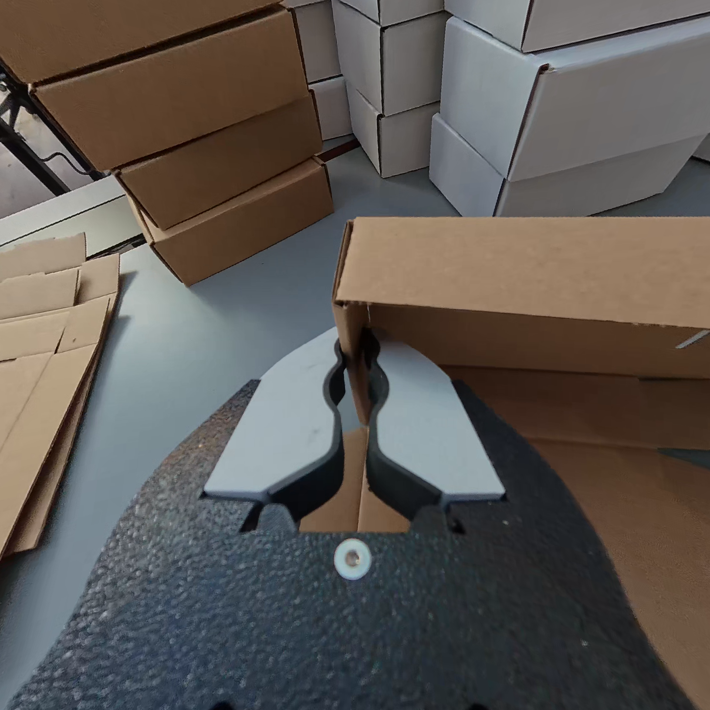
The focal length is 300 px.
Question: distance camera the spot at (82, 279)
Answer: 26.5 centimetres.

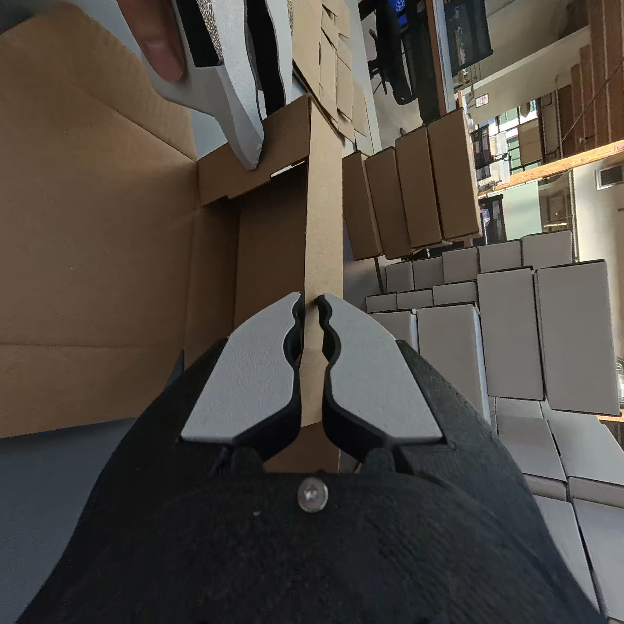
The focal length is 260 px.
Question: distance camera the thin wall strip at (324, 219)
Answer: 15.6 centimetres.

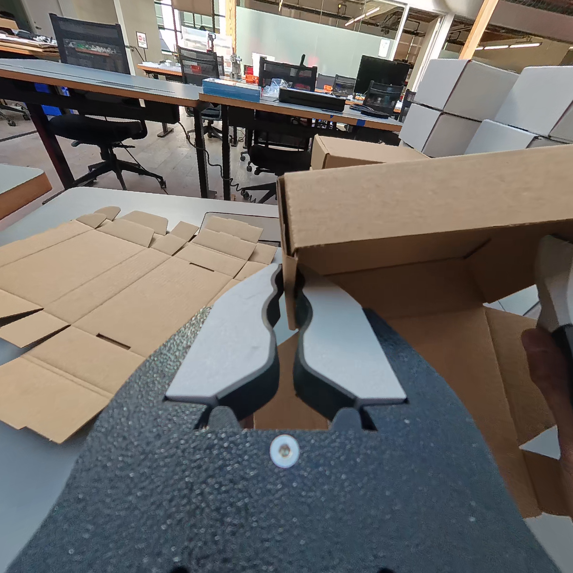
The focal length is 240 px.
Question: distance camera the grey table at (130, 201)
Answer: 47.2 centimetres.

